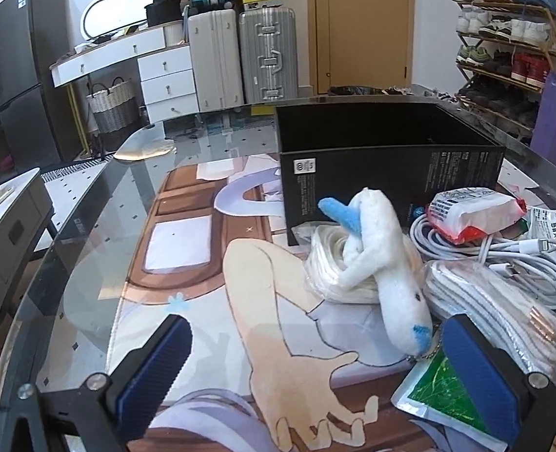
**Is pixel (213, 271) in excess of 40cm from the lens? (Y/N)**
N

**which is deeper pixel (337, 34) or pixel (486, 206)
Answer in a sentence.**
That would be pixel (337, 34).

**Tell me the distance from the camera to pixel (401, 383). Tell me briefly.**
Roughly 12.8cm from the viewpoint.

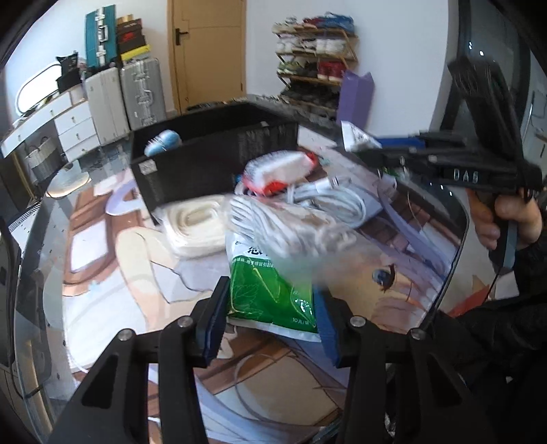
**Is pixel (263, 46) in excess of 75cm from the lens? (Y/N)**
Y

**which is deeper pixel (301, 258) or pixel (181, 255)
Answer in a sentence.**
That would be pixel (181, 255).

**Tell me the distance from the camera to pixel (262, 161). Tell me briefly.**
Roughly 19.0cm from the viewpoint.

